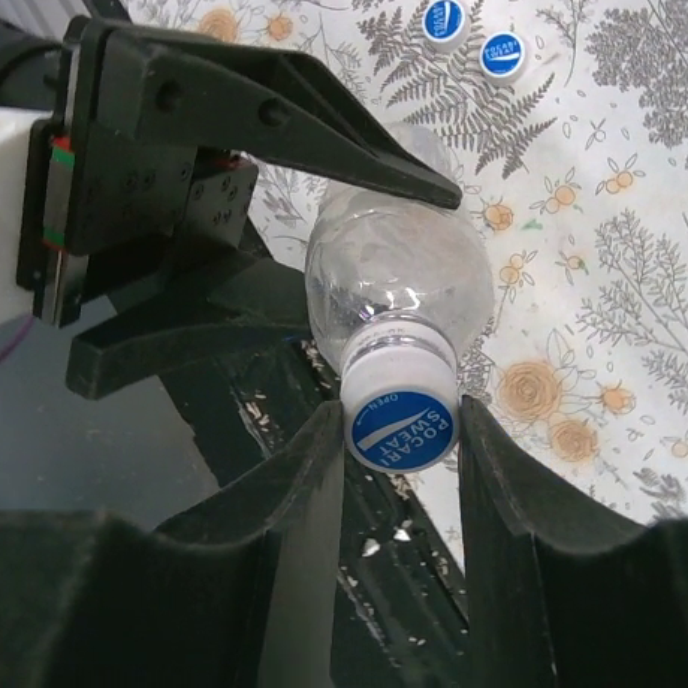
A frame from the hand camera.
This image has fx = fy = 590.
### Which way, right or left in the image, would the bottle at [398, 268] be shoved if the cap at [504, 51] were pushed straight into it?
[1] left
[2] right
[1] left

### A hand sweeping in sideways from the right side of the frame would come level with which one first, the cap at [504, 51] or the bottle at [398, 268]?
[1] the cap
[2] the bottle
[1] the cap

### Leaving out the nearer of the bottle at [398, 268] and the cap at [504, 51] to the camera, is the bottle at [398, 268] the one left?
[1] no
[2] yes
[1] no

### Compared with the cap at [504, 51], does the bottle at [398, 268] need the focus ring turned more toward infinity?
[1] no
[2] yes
[1] no

